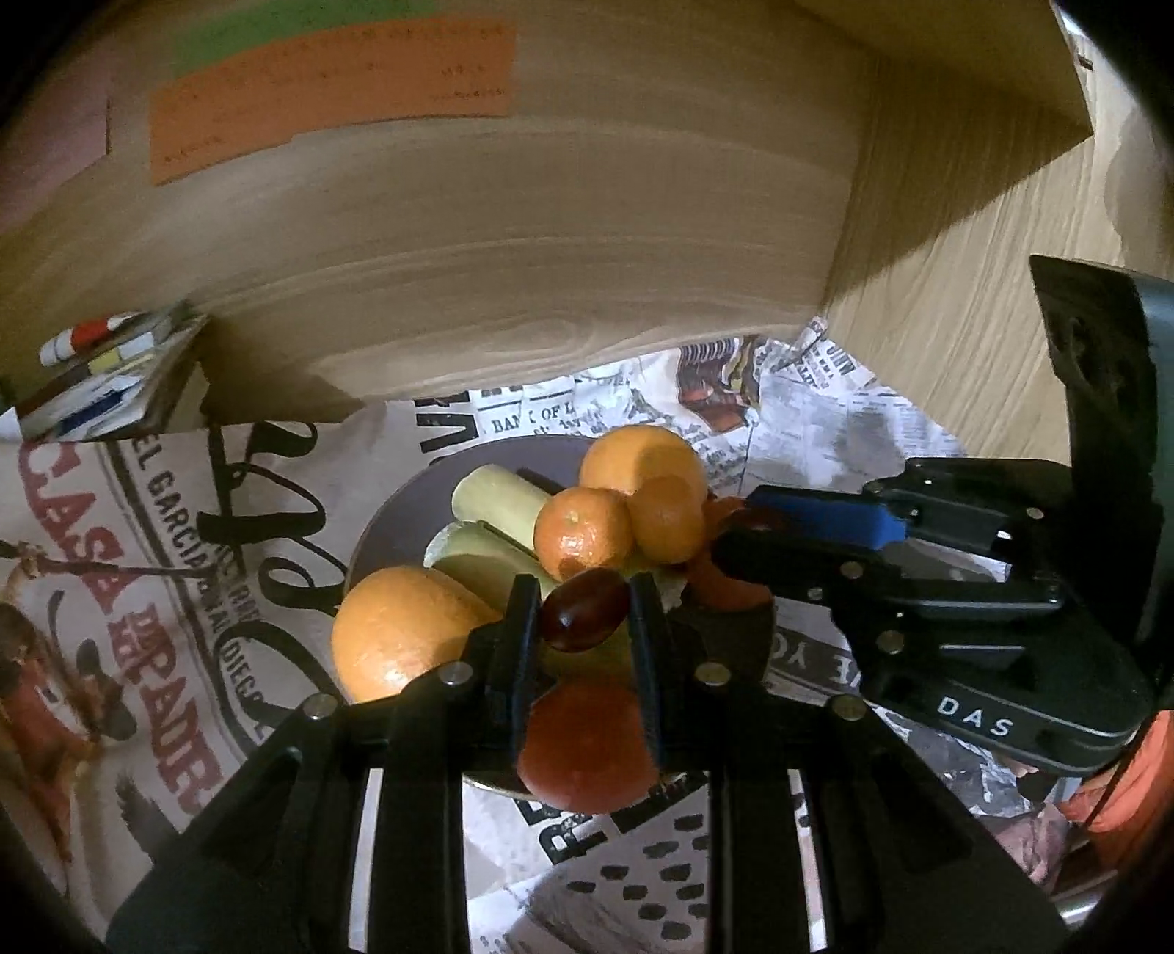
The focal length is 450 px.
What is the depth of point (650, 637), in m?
0.09
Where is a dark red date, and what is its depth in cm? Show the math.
Pixel: (585, 607)
Endpoints: (565, 581), (604, 640)
Apparent size = √((604 - 565)² + (640 - 581)²) = 71 px
True size ≈ 1.9 cm
Depth = focal length × true size / apparent size = 450 × 1.9 / 71 = 12.0 cm
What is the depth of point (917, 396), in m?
0.31
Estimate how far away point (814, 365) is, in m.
0.40
